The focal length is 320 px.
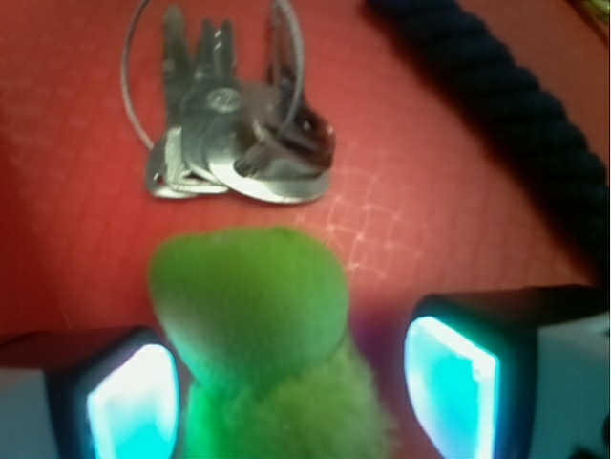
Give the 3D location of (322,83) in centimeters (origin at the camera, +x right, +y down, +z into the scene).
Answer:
(0.9, -4.4, 9.0)

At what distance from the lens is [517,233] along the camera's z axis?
0.087m

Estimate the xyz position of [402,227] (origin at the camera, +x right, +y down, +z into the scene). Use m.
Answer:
(0.031, -0.002, 0.085)

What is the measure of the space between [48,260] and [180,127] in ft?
0.162

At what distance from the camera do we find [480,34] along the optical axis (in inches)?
3.06

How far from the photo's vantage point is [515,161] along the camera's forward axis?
91mm

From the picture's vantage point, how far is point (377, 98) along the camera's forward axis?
3.57 inches

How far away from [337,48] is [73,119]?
0.079m

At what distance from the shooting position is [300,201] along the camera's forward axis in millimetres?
81

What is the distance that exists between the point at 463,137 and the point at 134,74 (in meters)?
0.098

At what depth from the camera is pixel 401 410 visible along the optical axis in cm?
7.8

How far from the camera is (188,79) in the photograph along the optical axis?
84 millimetres

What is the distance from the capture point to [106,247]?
3.17 inches

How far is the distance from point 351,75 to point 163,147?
0.057m

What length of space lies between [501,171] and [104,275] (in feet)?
0.377

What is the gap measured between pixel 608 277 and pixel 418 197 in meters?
0.061

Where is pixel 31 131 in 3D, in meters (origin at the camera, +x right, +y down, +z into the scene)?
(-0.074, -0.029, 0.084)

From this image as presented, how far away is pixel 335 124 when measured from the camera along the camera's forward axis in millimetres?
89
